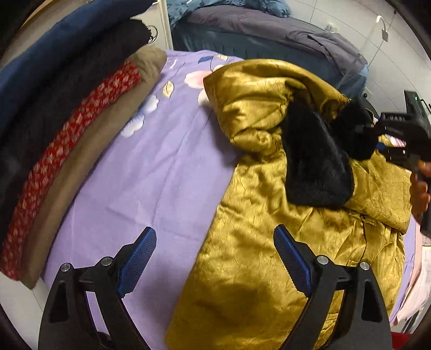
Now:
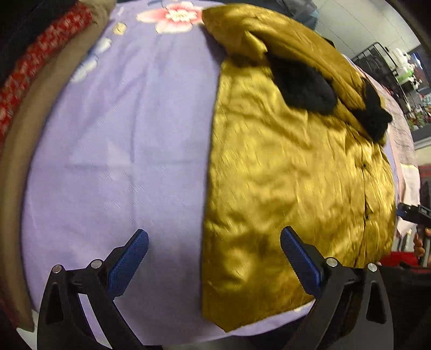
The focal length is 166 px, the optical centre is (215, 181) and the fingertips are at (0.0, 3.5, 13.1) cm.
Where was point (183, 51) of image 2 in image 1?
[213, 134]
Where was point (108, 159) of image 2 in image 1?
[136, 216]
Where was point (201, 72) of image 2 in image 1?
[221, 163]
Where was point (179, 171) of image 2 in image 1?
[182, 243]
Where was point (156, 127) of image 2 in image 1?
[175, 203]
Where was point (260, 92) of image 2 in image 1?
[261, 191]
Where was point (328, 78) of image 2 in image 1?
[341, 172]
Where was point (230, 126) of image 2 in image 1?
[222, 222]
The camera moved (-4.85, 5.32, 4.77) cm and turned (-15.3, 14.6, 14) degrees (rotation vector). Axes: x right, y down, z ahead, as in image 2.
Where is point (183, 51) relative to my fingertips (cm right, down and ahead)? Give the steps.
Same point in image 1: (213, 134)
Lens distortion: too large to triangulate
Estimated depth ≈ 18.9 cm
Right of the camera ≈ -4.9 cm
Down from the camera ≈ -19.5 cm
Offset = (right, down, depth) − fingertips = (-4.9, -19.5, 18.9) − (0.0, 3.5, 13.1) = (-4.9, -23.0, 5.8) cm
If I closed now, would that point be between the fingertips? no
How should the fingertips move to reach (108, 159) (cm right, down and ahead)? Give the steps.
Same point in image 1: (136, 216)
Lens distortion: too large to triangulate
Estimated depth ≈ 15.1 cm
Right of the camera ≈ -11.6 cm
Down from the camera ≈ -2.3 cm
Offset = (right, down, depth) − fingertips = (-11.6, -2.3, 15.1) − (0.0, 3.5, 13.1) = (-11.6, -5.8, 2.0) cm
If I closed now, would that point be between the fingertips? no
